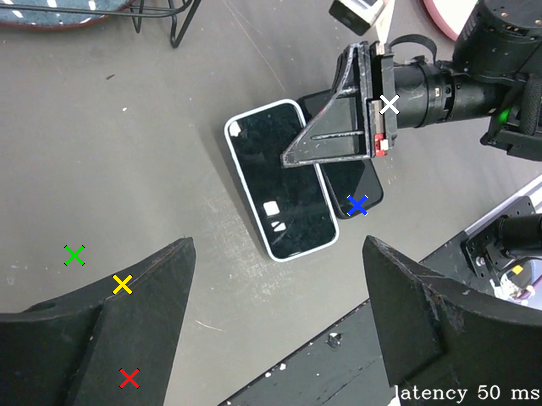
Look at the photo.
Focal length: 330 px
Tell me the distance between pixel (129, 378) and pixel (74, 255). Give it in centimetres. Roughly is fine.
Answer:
Around 22 centimeters.
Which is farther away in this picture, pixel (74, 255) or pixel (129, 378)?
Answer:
That would be pixel (74, 255).
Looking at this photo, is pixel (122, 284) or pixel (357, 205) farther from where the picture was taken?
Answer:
Probably pixel (357, 205).
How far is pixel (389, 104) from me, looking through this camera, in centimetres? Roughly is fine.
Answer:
Roughly 28 centimeters from the viewpoint.
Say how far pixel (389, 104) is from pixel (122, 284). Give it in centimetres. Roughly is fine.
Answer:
Just about 26 centimeters.
